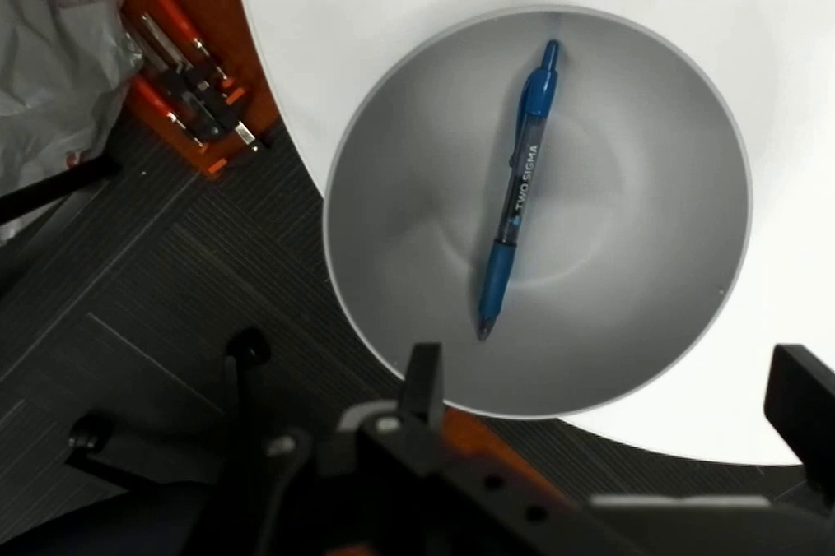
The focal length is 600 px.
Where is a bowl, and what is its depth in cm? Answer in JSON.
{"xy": [683, 181], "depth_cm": 26.9}
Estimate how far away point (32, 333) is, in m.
1.088
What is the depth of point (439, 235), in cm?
28.5
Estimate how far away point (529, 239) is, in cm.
30.2
